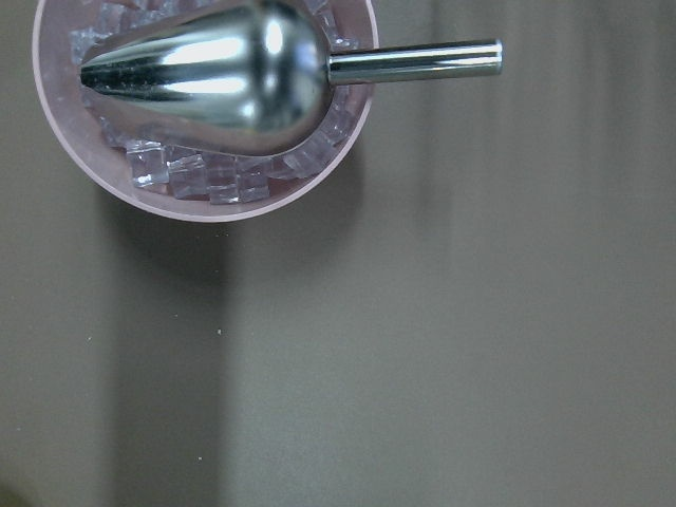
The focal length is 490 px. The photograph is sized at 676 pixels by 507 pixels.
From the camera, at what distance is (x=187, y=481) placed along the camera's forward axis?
379 mm

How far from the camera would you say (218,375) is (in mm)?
379

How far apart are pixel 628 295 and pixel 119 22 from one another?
426 mm

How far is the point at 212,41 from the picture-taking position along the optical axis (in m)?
0.273

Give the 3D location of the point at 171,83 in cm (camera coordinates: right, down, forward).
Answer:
(-9.6, -9.6, 27.9)

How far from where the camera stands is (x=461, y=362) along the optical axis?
0.390 metres

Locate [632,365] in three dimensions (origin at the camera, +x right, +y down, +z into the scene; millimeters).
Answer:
(239, 93, 398)

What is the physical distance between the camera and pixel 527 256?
392 mm

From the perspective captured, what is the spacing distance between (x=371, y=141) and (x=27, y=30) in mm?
275

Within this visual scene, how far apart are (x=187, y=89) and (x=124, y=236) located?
14.8 cm

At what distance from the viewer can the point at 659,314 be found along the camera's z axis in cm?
39.9

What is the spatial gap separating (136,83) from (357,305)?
218 millimetres

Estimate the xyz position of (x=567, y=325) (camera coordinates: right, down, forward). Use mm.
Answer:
(185, 60, 395)

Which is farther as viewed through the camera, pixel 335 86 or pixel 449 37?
pixel 449 37

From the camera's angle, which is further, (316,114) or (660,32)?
(660,32)

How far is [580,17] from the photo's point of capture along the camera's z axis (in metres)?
0.393

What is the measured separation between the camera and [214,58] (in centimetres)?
27.2

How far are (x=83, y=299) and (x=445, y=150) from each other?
0.995 feet

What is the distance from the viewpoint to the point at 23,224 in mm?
370

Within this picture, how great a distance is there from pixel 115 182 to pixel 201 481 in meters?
0.238
